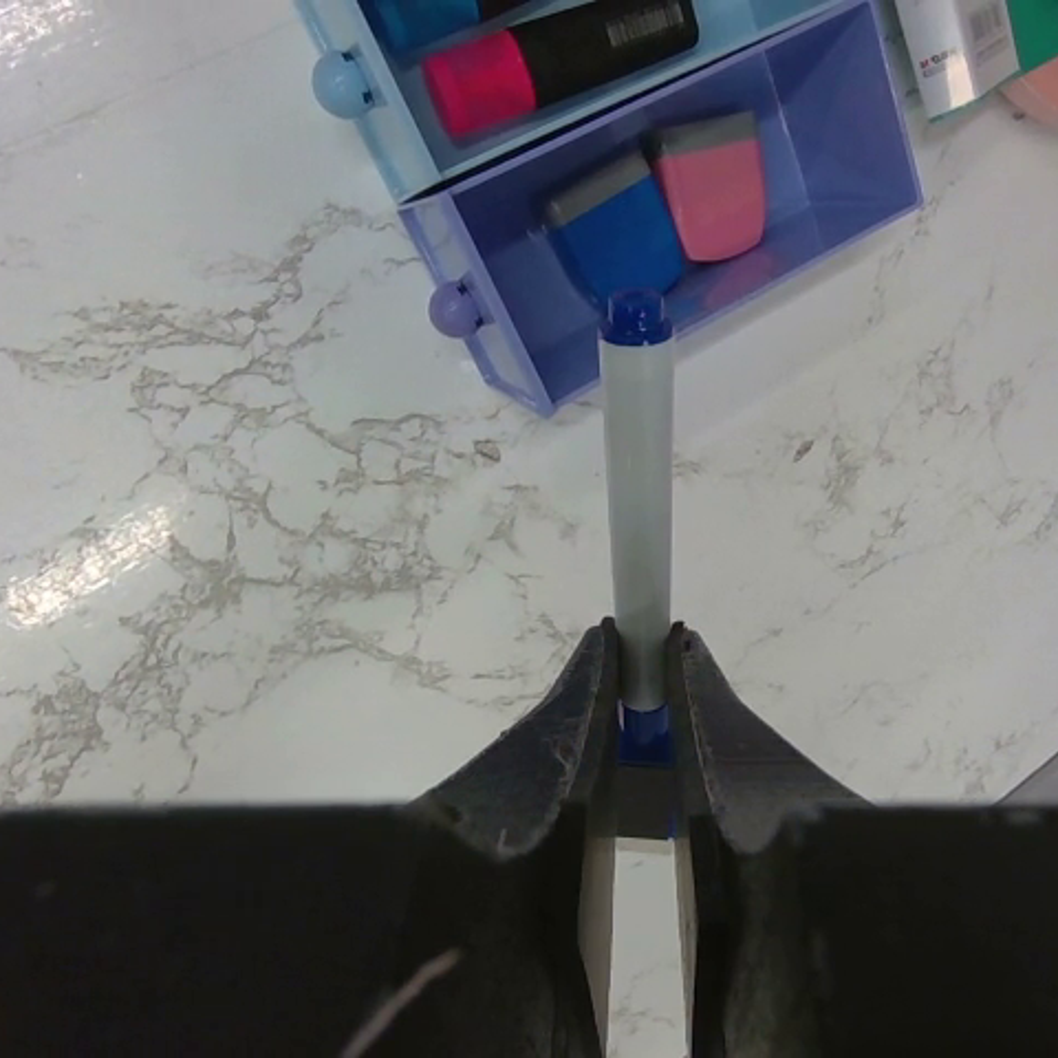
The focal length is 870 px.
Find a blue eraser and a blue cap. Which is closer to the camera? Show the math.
Blue eraser: pixel (611, 230), depth: about 32.1 cm
Blue cap: pixel (638, 320), depth: about 11.1 cm
Depths: 11.1 < 32.1
Answer: blue cap
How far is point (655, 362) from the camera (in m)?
0.115
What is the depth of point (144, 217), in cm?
28.4
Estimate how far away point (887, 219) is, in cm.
31.8
